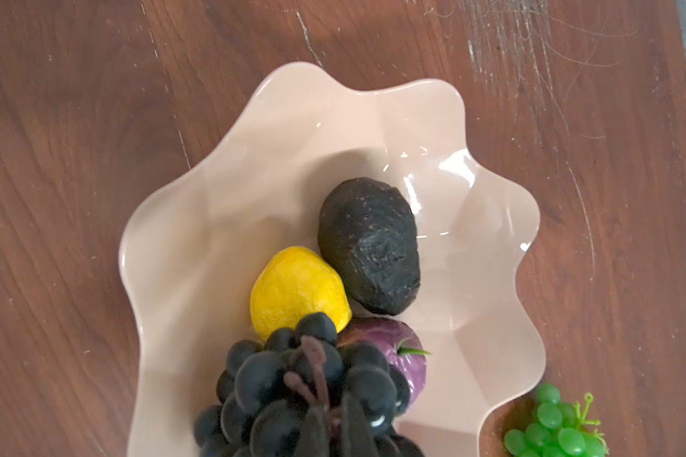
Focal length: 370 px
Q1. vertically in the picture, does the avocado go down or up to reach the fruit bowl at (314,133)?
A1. up

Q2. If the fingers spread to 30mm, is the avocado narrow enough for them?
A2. Nope

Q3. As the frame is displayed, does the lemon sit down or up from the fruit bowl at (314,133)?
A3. down

